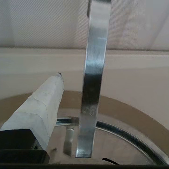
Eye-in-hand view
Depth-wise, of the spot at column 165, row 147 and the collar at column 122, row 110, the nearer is the spot at column 165, row 147.
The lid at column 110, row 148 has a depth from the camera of 6.2 inches.
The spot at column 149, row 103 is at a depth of 8.4 inches.
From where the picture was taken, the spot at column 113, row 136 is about 6.5 inches away.
